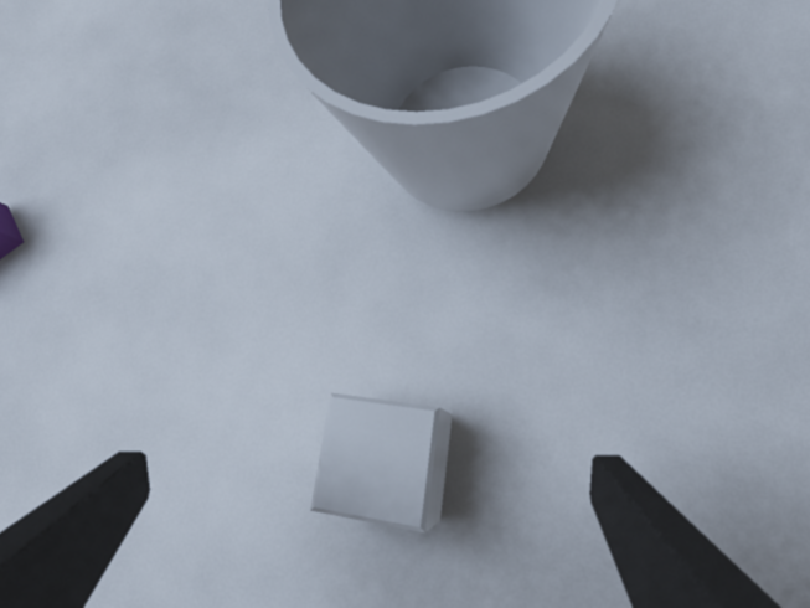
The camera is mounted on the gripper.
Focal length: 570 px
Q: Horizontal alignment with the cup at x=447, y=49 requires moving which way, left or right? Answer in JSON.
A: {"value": "right"}
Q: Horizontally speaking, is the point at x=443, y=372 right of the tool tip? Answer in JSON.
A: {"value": true}
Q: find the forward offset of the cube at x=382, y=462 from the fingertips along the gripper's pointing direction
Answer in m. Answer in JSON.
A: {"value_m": 0.021}
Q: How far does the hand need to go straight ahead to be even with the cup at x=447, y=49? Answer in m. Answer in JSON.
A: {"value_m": 0.101}
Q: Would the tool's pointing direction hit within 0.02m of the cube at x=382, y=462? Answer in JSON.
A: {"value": true}
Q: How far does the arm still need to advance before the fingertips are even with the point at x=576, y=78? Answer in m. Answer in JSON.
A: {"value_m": 0.029}
